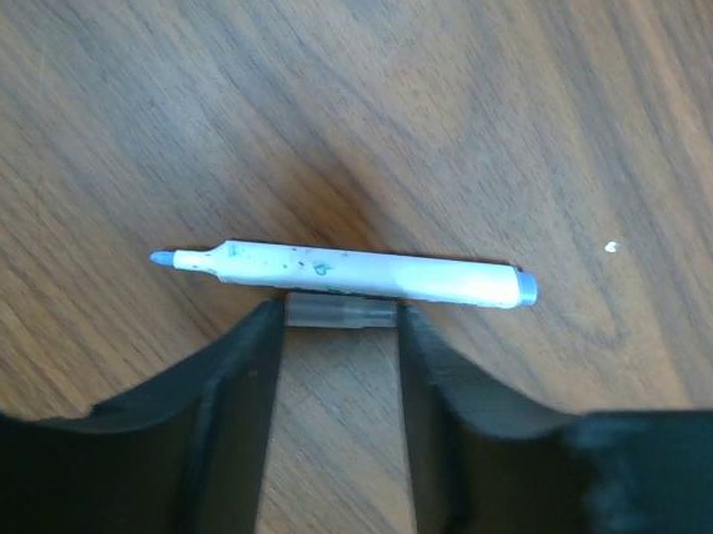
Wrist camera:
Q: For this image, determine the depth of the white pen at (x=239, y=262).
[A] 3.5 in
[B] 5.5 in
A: B
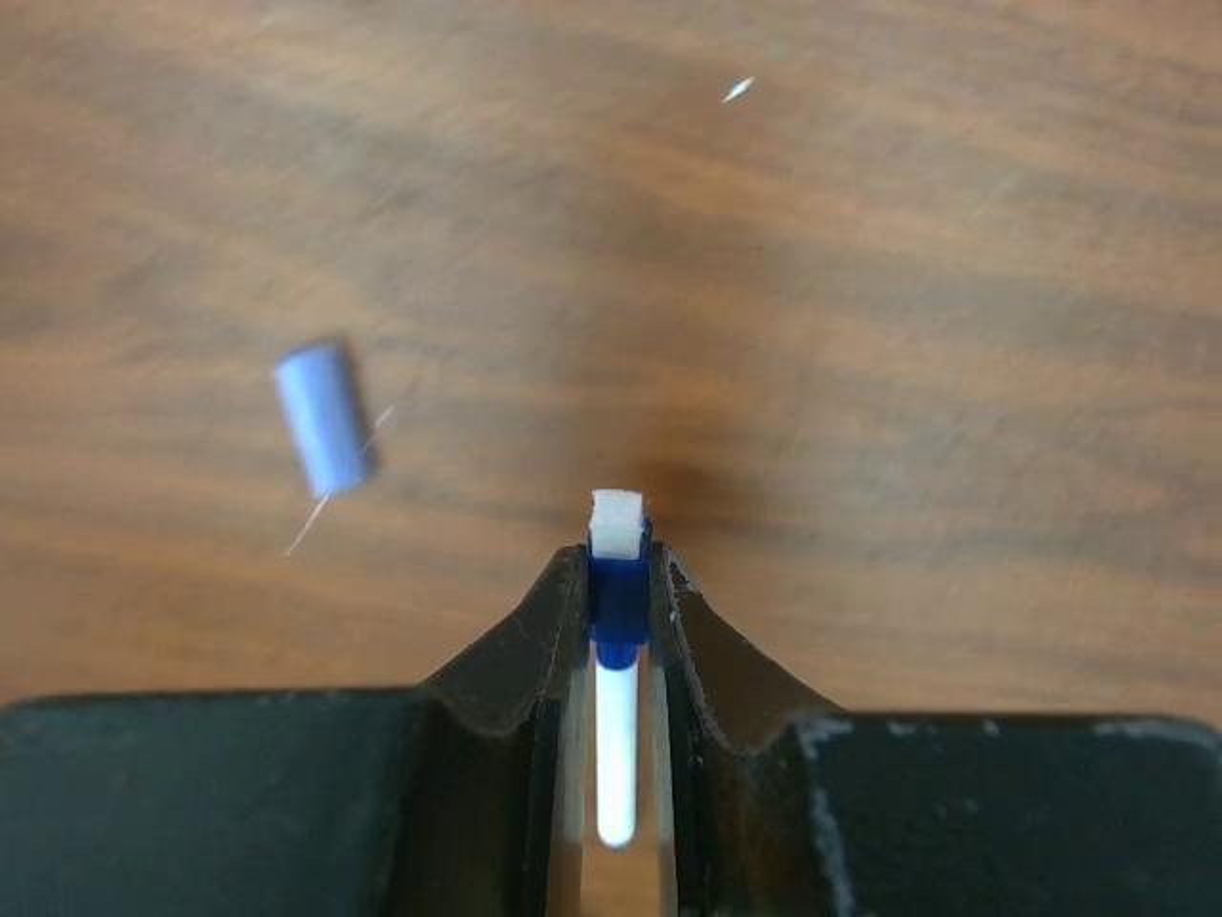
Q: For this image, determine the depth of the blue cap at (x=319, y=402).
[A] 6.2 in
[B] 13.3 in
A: A
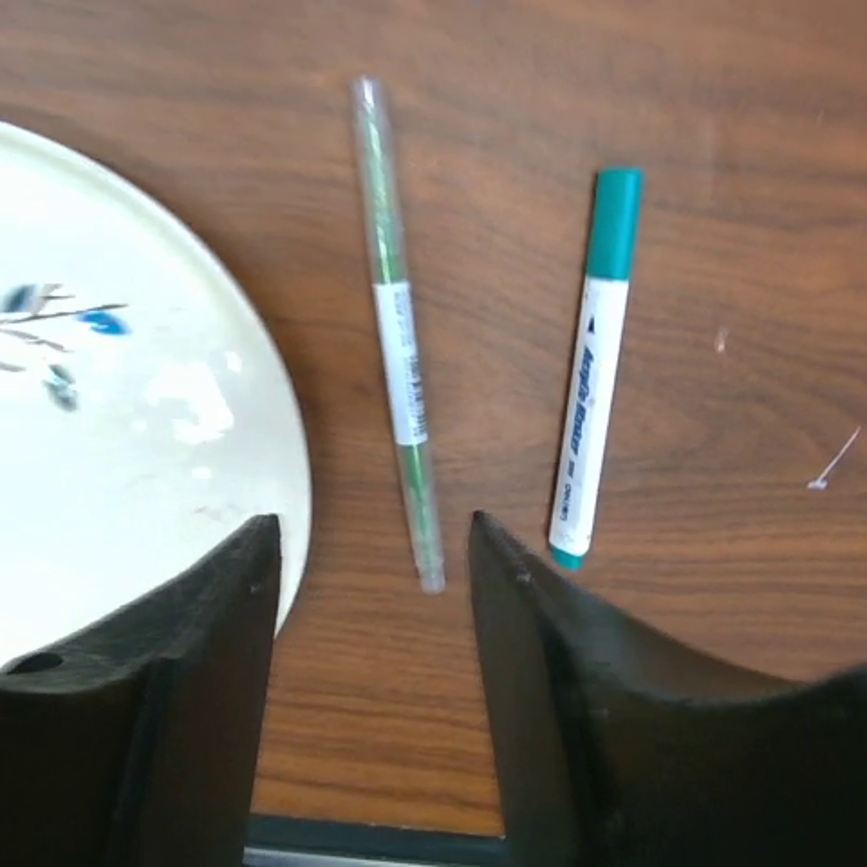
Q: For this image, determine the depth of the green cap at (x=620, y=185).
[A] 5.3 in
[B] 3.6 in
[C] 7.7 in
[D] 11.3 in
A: C
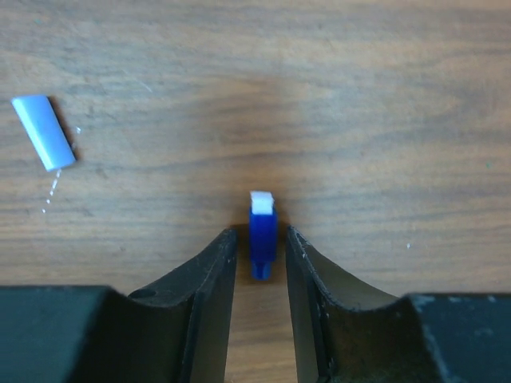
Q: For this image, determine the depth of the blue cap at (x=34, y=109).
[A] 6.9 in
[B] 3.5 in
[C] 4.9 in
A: C
